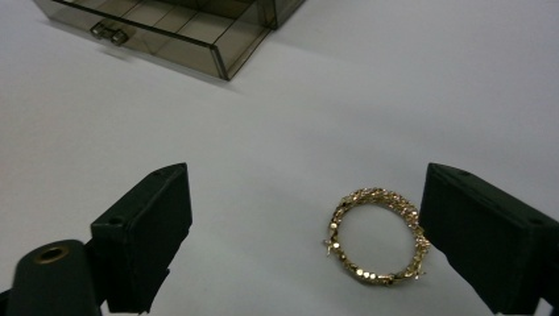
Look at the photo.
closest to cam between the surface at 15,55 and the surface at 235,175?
the surface at 235,175
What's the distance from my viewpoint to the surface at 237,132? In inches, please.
about 7.2 in
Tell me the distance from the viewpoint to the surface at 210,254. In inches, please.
about 5.5 in
